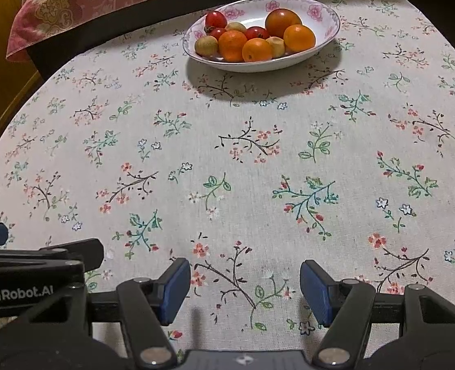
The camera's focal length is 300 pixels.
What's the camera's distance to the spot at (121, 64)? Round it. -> 40 centimetres.
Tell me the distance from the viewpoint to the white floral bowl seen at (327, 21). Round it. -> 31 centimetres.
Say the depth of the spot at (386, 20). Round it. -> 33 centimetres.
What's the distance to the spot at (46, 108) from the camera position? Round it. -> 38 centimetres.
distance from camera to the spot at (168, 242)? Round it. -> 21 centimetres.
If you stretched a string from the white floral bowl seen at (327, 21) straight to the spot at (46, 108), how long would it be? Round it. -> 40 centimetres.
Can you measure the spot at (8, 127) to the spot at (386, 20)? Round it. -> 58 centimetres.
